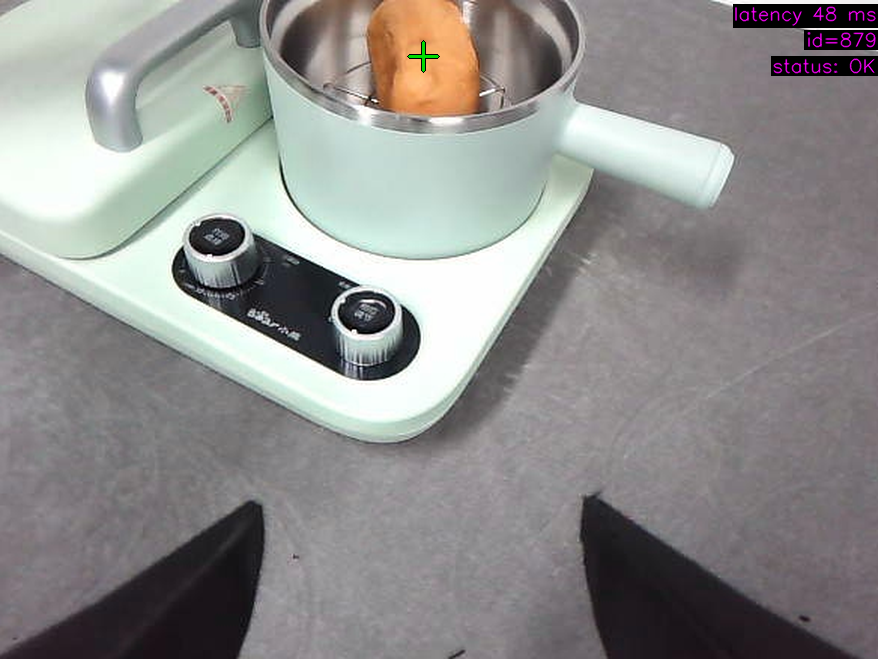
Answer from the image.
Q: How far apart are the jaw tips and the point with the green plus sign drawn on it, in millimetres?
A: 265 mm
